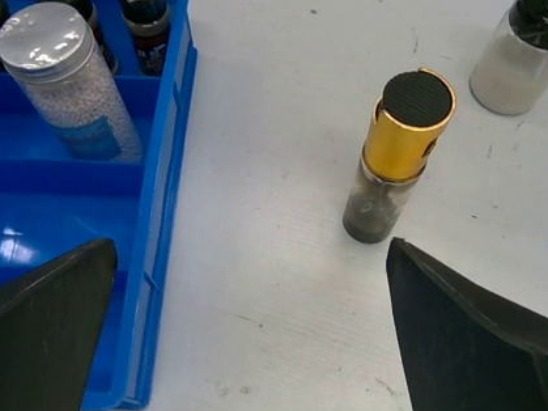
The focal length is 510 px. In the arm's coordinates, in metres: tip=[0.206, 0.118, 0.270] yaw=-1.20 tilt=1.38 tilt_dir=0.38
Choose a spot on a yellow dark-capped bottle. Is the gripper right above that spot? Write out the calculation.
Yellow dark-capped bottle: pixel (402, 155)
Where the gripper would land: (270, 381)
Offset right in the image ≈ 0.078 m
Offset up in the image ≈ 0.105 m
Image right, in the arm's axes = (cos(yaw), sin(yaw)) = (cos(-1.20), sin(-1.20)) = (0.362, -0.932)
Image up, in the arm's axes = (-sin(yaw), cos(yaw)) = (0.932, 0.362)
Move = offset right × image right + offset up × image up = 0.078 × (0.362, -0.932) + 0.105 × (0.932, 0.362) = (0.126, -0.035) m
Target = tip + move = (0.206, 0.118) + (0.126, -0.035) = (0.332, 0.083) m
Length of the move = √(0.126² + (-0.035)²) = 0.131 m
Lined up (within 0.02 m)? 0.131 ≥ 0.02, so no
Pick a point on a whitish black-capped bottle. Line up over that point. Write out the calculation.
Whitish black-capped bottle: pixel (526, 43)
Where the gripper would land: (270, 381)
Offset right in the image ≈ 0.205 m
Offset up in the image ≈ 0.245 m
Image right, in the arm's axes = (cos(yaw), sin(yaw)) = (cos(-1.20), sin(-1.20)) = (0.362, -0.932)
Image up, in the arm's axes = (-sin(yaw), cos(yaw)) = (0.932, 0.362)
Move = offset right × image right + offset up × image up = 0.205 × (0.362, -0.932) + 0.245 × (0.932, 0.362) = (0.303, -0.102) m
Target = tip + move = (0.206, 0.118) + (0.303, -0.102) = (0.509, 0.016) m
Length of the move = √(0.303² + (-0.102)²) = 0.320 m
Already lined up (within 0.02 m)? 0.320 ≥ 0.02, so no
